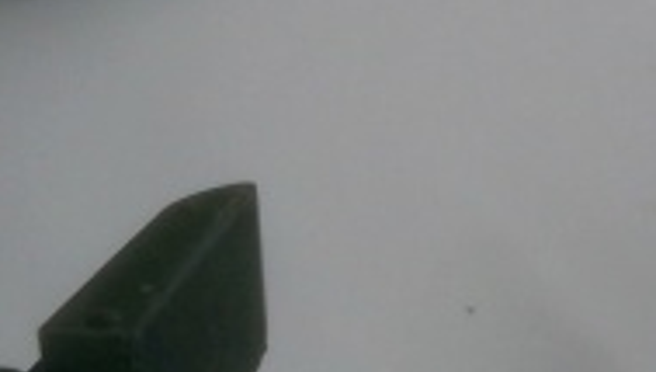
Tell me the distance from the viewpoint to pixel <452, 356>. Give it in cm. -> 20.8 centimetres
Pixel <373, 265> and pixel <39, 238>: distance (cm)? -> 11.7 centimetres
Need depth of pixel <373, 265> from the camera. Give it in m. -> 0.233 metres
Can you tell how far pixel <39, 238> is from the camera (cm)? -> 27.3 centimetres
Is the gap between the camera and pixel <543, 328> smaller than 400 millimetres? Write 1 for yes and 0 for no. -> 1
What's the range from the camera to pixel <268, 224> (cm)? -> 25.3 centimetres
